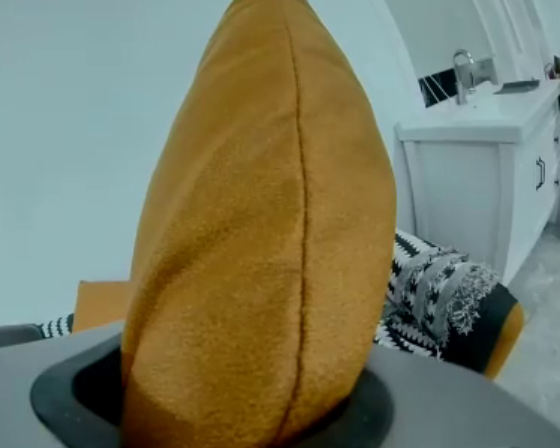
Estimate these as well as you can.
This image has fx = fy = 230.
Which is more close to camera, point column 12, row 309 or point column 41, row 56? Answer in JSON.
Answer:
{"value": "point column 41, row 56"}
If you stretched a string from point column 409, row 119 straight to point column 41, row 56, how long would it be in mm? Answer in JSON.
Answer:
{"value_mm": 1514}
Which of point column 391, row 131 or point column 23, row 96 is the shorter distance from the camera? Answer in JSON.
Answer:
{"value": "point column 23, row 96"}
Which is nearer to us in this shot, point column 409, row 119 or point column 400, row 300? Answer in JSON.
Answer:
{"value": "point column 400, row 300"}
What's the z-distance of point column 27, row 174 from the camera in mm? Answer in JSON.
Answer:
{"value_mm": 475}
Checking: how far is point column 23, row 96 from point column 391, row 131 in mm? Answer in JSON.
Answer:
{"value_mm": 1484}
